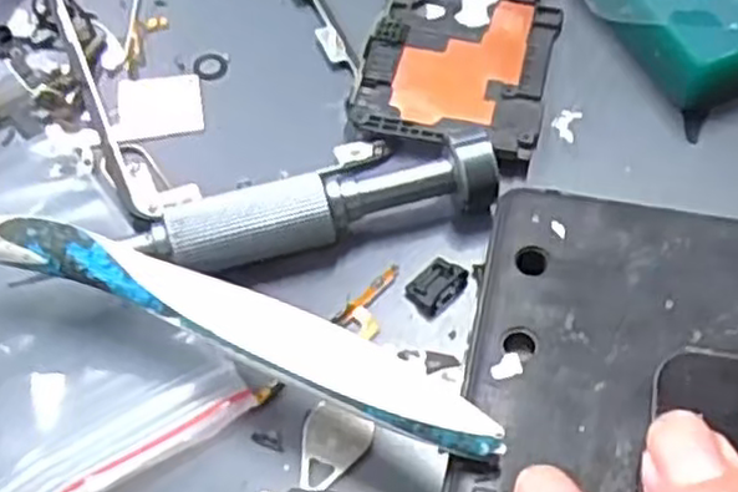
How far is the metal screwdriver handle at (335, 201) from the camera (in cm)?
18.8
